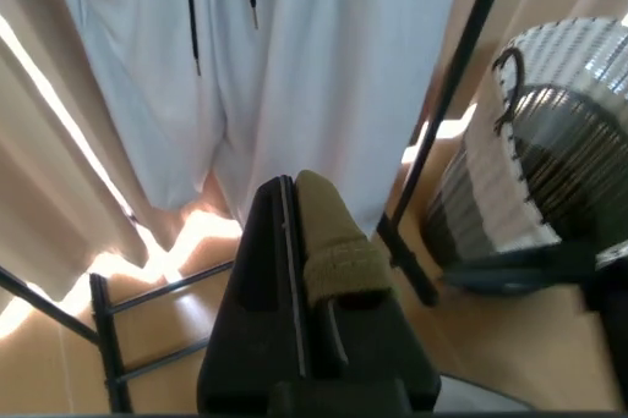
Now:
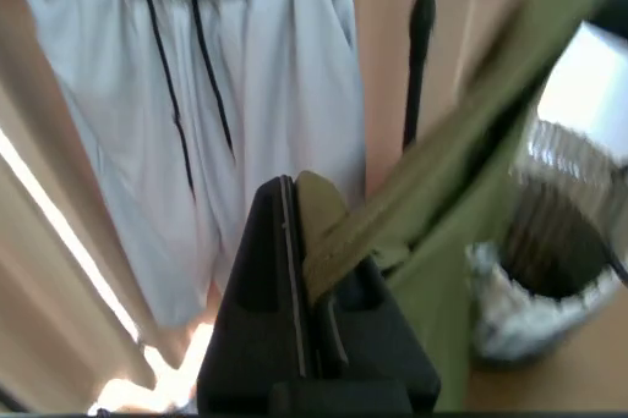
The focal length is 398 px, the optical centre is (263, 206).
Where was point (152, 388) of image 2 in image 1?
[143, 264]
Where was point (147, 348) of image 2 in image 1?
[138, 227]
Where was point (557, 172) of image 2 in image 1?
[622, 101]
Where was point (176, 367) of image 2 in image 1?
[167, 249]
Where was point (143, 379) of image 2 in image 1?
[134, 254]
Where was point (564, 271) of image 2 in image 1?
[592, 213]
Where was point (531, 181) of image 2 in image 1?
[589, 107]
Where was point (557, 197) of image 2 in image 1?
[612, 130]
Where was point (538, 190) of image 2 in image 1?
[592, 117]
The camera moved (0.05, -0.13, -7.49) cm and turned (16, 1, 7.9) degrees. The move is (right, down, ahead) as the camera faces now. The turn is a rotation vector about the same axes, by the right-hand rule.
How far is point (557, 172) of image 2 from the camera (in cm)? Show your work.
In image 1: (622, 101)
Lens distortion: small
Without the rotation = (622, 101) rotated by (-16, -1, -7.9) degrees = (584, 170)
Shift in x = 584 - 557 = 27 px
Pixels from centre = 584 - 263 = 321 px
Depth = (focal length * move right - pixels from centre * move ahead) / shift = (398 * 0.05 - 321 * (-7.49)) / 27 = (19.9 - (-2404.29)) / 27 = 2424.19 / 27 = 89.8 cm
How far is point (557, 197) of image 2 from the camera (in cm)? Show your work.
In image 1: (612, 130)
Lens distortion: small
Without the rotation = (612, 130) rotated by (-16, -1, -7.9) degrees = (584, 197)
Shift in x = 584 - 557 = 27 px
Pixels from centre = 584 - 263 = 321 px
Depth = (focal length * move right - pixels from centre * move ahead) / shift = (398 * 0.05 - 321 * (-7.49)) / 27 = (19.9 - (-2404.29)) / 27 = 2424.19 / 27 = 89.8 cm
